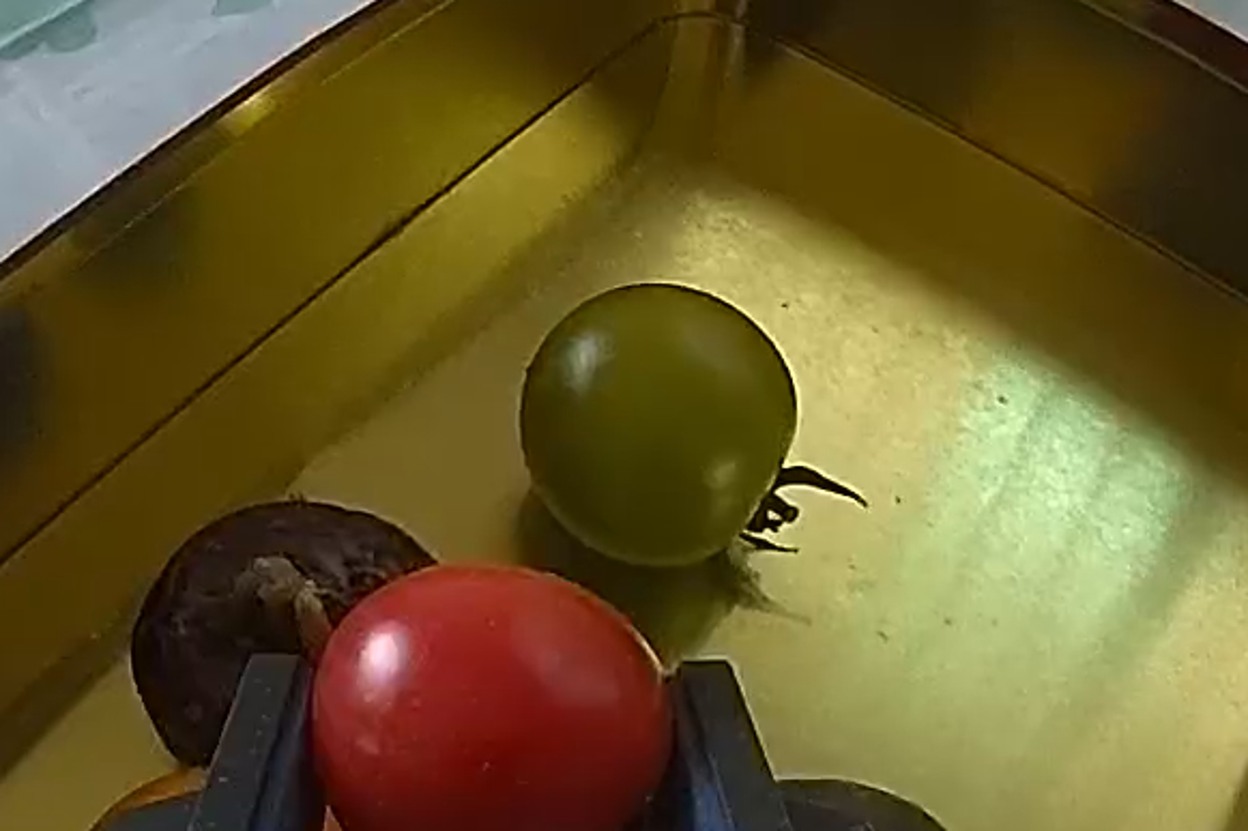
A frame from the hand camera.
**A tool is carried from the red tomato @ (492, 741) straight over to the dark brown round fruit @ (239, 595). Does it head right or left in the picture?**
left

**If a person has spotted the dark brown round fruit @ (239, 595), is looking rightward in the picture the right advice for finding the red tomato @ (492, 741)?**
yes

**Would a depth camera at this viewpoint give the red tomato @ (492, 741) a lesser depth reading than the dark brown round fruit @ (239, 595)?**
yes

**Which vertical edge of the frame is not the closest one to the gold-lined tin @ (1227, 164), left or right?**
left

